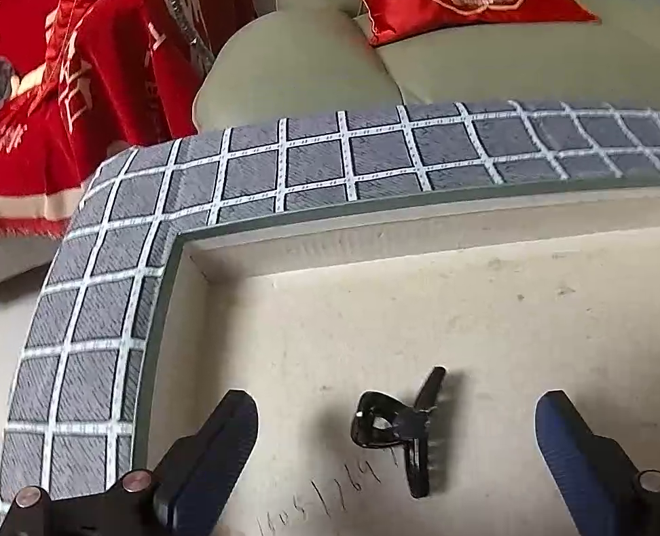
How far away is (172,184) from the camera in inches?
9.96

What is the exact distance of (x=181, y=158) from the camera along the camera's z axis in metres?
0.267

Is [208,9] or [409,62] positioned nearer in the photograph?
[409,62]

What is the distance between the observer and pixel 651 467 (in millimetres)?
103

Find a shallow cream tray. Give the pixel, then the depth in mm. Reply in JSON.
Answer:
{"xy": [459, 220], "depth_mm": 165}

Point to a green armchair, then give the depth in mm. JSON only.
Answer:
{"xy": [527, 43], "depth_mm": 506}

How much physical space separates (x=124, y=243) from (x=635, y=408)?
0.869 ft

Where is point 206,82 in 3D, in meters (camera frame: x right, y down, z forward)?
(-0.169, -0.242, 0.498)

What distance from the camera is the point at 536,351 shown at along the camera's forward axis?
0.142 metres

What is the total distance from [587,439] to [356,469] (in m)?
0.078

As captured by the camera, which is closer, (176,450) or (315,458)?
(176,450)

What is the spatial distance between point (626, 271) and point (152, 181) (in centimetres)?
27.7

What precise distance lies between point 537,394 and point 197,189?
8.48 inches

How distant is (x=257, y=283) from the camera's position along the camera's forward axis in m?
0.185

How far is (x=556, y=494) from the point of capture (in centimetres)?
10.8

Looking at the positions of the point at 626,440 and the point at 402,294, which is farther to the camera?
the point at 402,294

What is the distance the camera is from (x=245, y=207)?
23.0 cm

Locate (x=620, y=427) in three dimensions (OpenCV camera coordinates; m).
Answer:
(0.102, 0.058, 0.115)

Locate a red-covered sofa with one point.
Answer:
[17,29]

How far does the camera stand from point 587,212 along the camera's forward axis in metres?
0.161
